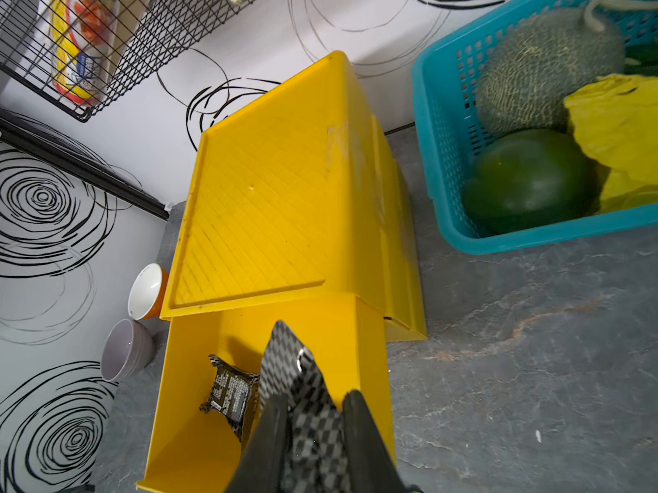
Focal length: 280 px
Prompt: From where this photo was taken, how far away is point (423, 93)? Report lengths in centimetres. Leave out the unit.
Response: 33

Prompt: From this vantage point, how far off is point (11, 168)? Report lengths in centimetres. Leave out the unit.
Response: 56

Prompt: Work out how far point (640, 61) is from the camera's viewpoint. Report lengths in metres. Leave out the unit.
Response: 0.30

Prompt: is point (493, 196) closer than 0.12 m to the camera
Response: no

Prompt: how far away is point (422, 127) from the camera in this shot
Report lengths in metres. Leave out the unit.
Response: 0.32

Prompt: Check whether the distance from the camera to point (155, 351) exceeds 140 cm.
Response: no

